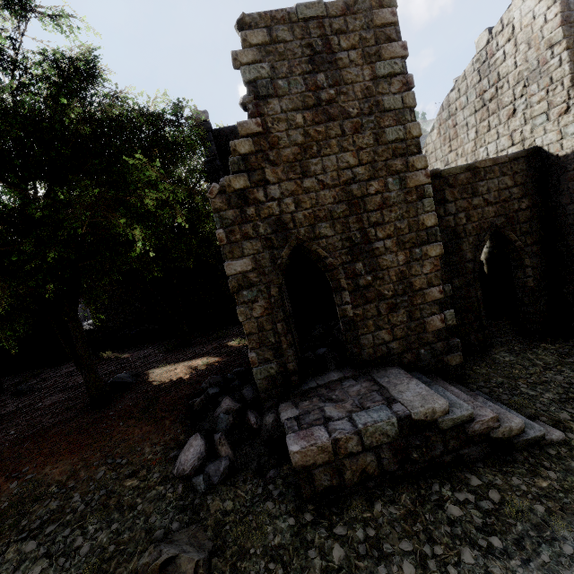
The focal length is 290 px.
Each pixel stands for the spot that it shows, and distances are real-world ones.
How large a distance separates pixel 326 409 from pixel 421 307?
4063 millimetres

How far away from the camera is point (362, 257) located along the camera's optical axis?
7.96 m

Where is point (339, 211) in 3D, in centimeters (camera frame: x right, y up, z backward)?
(142, 205, -778)

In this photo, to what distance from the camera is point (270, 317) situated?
7754mm

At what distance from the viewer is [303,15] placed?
7.23m

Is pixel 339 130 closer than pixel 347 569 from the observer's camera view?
No

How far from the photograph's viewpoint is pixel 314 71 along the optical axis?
7402mm

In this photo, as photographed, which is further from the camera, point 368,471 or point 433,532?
point 368,471

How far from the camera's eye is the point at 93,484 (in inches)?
265

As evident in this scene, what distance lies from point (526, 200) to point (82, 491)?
604 inches

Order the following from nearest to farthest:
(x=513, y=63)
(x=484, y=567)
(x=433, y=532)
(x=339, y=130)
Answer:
(x=484, y=567)
(x=433, y=532)
(x=339, y=130)
(x=513, y=63)

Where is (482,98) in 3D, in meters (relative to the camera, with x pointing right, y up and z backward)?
(7.78, 7.49, -11.39)

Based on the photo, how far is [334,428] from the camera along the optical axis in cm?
606

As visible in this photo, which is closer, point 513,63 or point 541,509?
point 541,509

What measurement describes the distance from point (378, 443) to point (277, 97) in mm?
8453

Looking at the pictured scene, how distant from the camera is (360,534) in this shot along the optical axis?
16.9 ft

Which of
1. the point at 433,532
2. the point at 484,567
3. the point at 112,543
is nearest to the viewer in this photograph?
the point at 484,567

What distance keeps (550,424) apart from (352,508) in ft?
17.3

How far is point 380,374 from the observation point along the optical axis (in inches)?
305

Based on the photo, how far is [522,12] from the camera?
8.96 m

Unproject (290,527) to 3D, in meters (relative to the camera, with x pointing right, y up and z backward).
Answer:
(0.06, -4.57, -5.44)

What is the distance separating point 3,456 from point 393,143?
13861 mm

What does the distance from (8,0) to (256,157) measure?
6.74m
